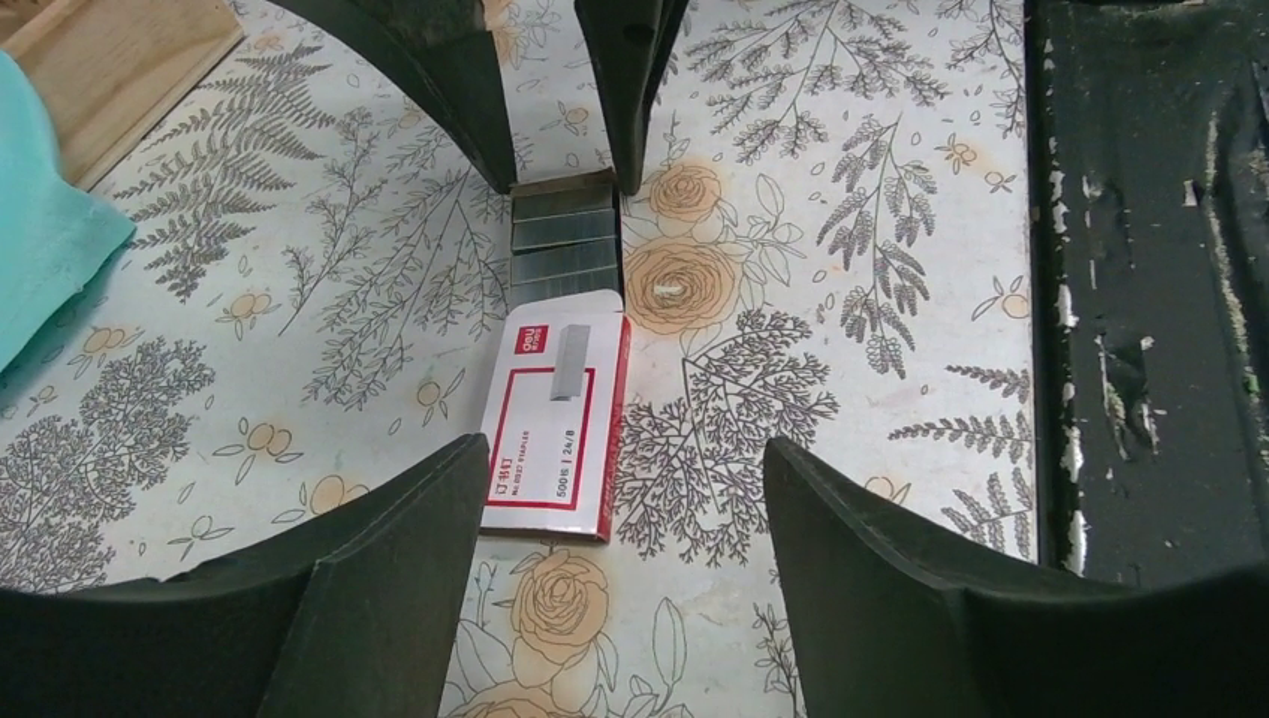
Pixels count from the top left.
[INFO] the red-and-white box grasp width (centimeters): 3.9
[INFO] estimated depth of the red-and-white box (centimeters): 18.7
